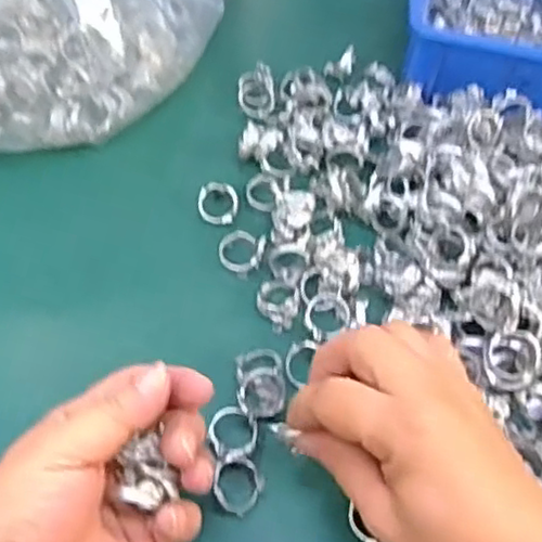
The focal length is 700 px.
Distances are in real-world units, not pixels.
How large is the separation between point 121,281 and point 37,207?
7.9 centimetres

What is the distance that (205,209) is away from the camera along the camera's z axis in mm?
442

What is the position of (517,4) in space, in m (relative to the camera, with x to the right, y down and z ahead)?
(0.200, -0.217, 0.566)

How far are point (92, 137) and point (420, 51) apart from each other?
23.5 cm

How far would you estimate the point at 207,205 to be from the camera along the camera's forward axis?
443mm

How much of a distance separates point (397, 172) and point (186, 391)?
0.725 feet

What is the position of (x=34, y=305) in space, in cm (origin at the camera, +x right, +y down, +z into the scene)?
(-15.1, 2.2, 44.0)

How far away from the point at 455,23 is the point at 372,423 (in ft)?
1.256

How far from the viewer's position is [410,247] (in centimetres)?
43.7

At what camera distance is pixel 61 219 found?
454 mm

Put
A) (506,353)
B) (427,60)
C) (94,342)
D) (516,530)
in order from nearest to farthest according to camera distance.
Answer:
(516,530)
(506,353)
(94,342)
(427,60)

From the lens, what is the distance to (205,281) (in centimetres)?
43.3

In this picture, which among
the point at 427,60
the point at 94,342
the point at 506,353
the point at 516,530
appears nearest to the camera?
the point at 516,530

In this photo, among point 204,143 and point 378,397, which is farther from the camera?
point 204,143

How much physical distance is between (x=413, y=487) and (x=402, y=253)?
17.7cm

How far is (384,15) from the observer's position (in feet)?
1.926

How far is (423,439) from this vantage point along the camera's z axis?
0.282 metres

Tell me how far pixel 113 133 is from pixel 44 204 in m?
0.066

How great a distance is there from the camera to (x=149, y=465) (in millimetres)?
301

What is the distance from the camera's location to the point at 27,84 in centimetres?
44.5

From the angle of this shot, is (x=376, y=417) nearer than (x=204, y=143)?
Yes

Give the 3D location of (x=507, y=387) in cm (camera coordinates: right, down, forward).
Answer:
(12.4, 6.0, 38.8)

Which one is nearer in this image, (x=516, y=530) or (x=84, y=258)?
(x=516, y=530)
